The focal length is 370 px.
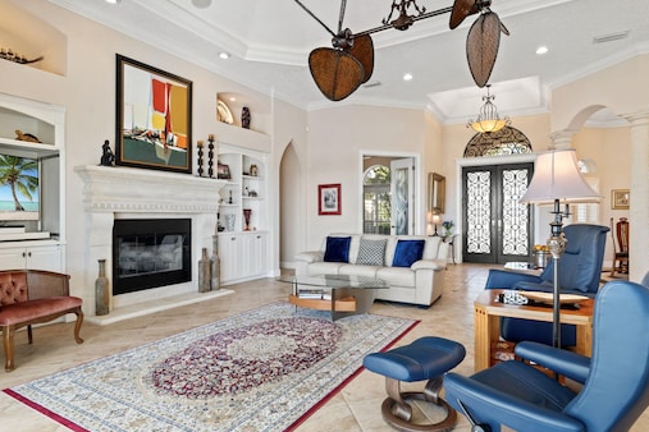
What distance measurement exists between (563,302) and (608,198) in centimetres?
725

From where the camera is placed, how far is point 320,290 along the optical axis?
4301 mm

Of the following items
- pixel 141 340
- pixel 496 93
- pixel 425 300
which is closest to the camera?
pixel 141 340

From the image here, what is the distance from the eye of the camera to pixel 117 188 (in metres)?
4.43

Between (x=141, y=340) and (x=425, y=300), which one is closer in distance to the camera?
(x=141, y=340)

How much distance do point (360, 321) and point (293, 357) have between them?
1.18m

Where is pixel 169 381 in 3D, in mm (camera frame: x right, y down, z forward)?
(-1069, 1159, 2616)

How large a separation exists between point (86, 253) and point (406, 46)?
15.5ft

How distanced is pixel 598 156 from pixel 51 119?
9.79 metres

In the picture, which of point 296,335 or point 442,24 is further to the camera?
point 442,24

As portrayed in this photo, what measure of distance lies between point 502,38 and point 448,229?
4650mm

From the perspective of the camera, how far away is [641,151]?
15.3 ft

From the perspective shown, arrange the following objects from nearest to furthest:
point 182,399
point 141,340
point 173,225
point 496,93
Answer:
1. point 182,399
2. point 141,340
3. point 173,225
4. point 496,93

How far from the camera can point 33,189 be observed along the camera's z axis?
4.22 m

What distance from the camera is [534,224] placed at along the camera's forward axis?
8011mm

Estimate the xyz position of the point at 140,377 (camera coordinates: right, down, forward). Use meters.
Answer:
(-1.30, 1.16, 2.69)

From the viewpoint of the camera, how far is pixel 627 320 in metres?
0.90

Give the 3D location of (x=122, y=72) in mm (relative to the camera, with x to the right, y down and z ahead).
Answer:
(-2426, -1738, 4646)

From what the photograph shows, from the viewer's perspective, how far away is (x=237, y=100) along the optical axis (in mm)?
6600

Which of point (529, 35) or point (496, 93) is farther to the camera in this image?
point (496, 93)

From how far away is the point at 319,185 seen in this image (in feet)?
25.0

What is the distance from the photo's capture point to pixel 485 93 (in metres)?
8.01

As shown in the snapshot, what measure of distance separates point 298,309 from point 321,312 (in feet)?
0.97
